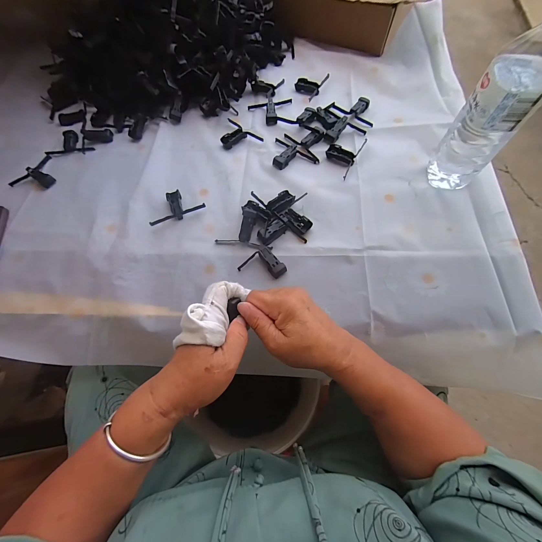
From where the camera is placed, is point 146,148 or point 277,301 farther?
point 146,148

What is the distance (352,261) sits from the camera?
35.8cm

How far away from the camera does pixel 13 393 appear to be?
675 mm

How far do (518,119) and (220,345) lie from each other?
1.316ft

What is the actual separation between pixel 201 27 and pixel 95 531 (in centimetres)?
68.1

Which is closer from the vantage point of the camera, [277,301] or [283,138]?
[277,301]

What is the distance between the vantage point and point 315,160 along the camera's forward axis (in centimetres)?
43.1

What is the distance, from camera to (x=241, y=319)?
267 mm

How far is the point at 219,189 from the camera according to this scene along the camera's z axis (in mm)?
415

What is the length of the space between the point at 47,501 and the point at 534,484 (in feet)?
1.316

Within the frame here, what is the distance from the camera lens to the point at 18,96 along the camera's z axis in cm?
50.9

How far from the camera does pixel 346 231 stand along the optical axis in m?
0.375

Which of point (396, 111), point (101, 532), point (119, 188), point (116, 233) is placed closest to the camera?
point (101, 532)

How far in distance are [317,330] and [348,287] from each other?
0.116 metres

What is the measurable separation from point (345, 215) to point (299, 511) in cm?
33.8

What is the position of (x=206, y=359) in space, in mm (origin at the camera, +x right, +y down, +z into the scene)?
(-56, 76, 225)

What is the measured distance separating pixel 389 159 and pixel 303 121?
159mm

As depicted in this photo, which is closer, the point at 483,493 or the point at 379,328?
the point at 483,493

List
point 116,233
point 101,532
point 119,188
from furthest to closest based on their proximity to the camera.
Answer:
point 119,188 > point 116,233 > point 101,532

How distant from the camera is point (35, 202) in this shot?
423 millimetres

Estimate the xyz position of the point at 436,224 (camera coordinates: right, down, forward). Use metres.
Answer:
(0.237, -0.066, 0.372)

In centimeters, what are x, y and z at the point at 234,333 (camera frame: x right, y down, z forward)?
(-3.5, 6.0, 24.6)

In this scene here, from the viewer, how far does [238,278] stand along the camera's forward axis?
353mm
